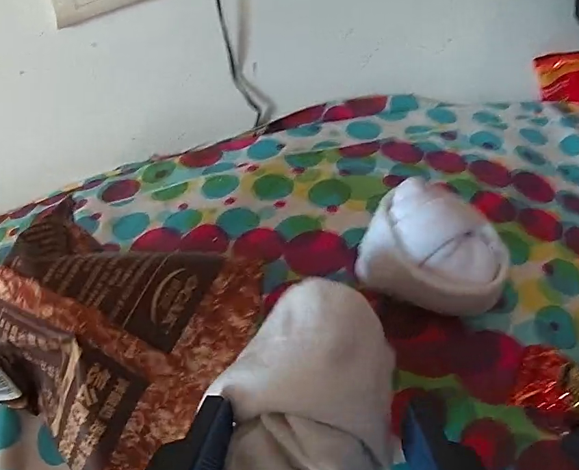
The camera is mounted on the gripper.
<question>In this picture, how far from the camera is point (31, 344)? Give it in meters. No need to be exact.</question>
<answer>approx. 0.12 meters</answer>
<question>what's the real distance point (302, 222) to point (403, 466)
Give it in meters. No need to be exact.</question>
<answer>approx. 0.14 meters</answer>
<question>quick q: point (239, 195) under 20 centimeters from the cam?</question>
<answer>no</answer>
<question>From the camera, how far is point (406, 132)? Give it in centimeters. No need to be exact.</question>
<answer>approx. 29 centimeters</answer>
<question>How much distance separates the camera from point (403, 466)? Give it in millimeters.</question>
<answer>approx. 129 millimeters</answer>
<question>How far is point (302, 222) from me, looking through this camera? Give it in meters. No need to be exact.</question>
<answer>approx. 0.23 meters</answer>
